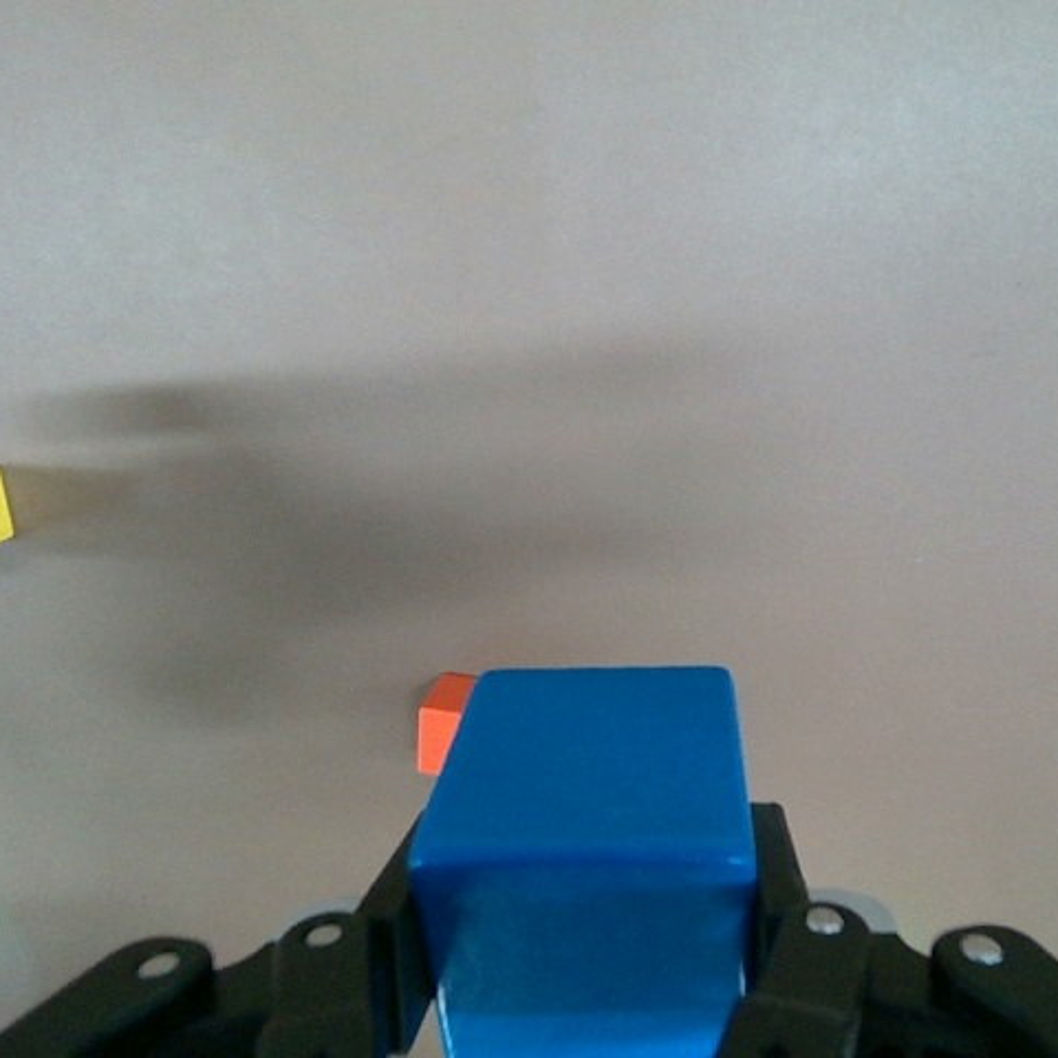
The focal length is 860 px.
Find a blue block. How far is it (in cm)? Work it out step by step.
Location: (585, 865)
Opposite edges: (411, 862), (754, 862)
Size in pixels = 754 − 411 = 343 px
Physical size ≈ 4.8 cm
Depth = focal length × physical size ÷ size in pixels = 860 × 4.8 ÷ 343 = 12.0 cm
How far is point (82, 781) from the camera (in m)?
0.648
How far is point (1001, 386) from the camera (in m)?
0.493
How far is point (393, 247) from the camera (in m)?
0.498
